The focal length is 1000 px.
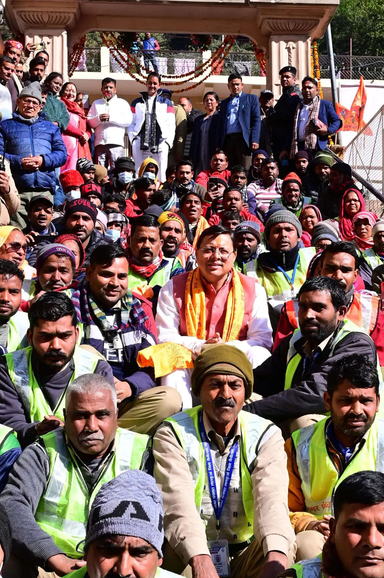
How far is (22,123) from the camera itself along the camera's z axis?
9.43 metres

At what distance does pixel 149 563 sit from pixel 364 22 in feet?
149

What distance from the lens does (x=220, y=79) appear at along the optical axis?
2835 centimetres

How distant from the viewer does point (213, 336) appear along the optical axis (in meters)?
6.14

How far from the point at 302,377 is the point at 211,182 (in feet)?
18.6

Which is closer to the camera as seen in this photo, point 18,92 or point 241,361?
point 241,361

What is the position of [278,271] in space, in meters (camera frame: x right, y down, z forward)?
(0.64, -0.13, 7.42)

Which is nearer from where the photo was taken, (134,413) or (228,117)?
(134,413)

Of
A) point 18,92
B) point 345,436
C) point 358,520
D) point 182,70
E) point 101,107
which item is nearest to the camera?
point 358,520

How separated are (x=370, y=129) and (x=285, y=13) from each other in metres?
2.35

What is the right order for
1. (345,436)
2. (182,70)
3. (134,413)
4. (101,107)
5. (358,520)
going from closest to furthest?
(358,520), (345,436), (134,413), (101,107), (182,70)

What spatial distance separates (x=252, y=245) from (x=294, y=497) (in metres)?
3.54

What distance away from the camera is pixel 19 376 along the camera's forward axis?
4834mm

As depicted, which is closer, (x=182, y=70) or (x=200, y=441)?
(x=200, y=441)

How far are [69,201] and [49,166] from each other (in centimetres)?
53

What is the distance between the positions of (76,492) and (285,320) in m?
2.45

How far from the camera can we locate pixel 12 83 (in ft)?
37.6

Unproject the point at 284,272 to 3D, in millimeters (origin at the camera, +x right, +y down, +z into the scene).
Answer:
(694, -125, 7431)

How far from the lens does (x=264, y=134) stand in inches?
538

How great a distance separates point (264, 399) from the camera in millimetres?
5113

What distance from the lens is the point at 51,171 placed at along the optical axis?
9.51 m

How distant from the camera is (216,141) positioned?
527 inches

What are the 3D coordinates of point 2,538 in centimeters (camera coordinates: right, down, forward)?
(-62, 82, 328)
